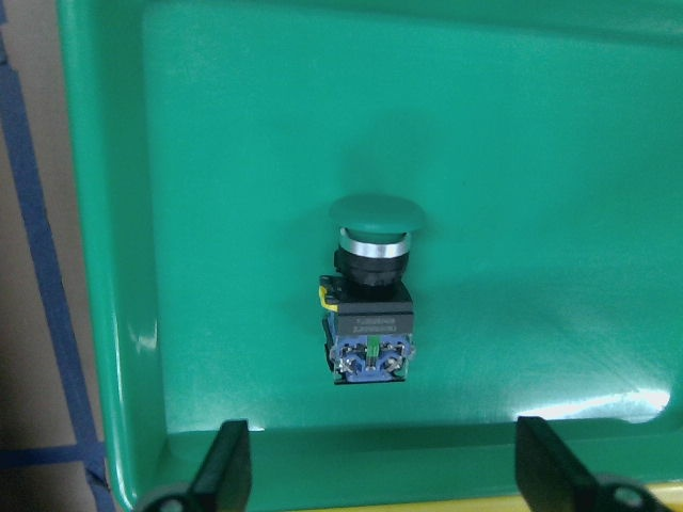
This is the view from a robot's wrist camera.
Q1. I want to know how far the spot at x=253, y=29 is from the camera.
A. 18.7 cm B. 38.8 cm C. 80.7 cm
A1. A

Q2. Estimate how far from the lens the spot at x=11, y=22 is.
A. 39.0 cm B. 8.1 cm C. 17.7 cm D. 85.7 cm
A2. C

Q3. what is distance between the spot at x=69, y=387 and the spot at x=162, y=68
A. 14.9 cm B. 23.8 cm
A3. A

Q4. Which is closest to the camera between the spot at x=69, y=387 and the spot at x=86, y=69?
A. the spot at x=69, y=387 B. the spot at x=86, y=69
A4. B

Q5. The spot at x=162, y=68 and the spot at x=517, y=404: how much farther off is the second one?
A. 32.9 cm B. 4.0 cm C. 16.3 cm D. 8.0 cm
A5. D

Q6. How far off is the spot at x=397, y=146 from whoever took this picture?
A. 21.1 cm B. 14.1 cm
A6. A

